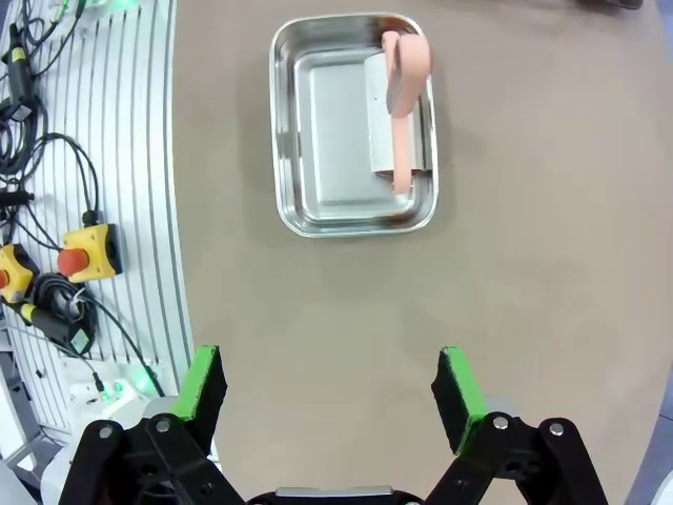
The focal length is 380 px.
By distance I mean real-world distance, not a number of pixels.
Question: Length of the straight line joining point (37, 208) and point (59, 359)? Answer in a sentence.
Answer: The distance from point (37, 208) to point (59, 359) is 11.1 inches.

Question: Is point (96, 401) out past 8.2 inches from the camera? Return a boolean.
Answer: true

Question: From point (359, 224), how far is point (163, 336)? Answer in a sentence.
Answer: In the real scene, point (359, 224) and point (163, 336) are separated by 15.6 inches, point to point.

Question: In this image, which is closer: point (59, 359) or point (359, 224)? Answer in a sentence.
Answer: Between point (359, 224) and point (59, 359), the nearer to the camera turns out to be point (359, 224).

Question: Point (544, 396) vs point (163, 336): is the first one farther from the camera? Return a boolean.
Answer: false

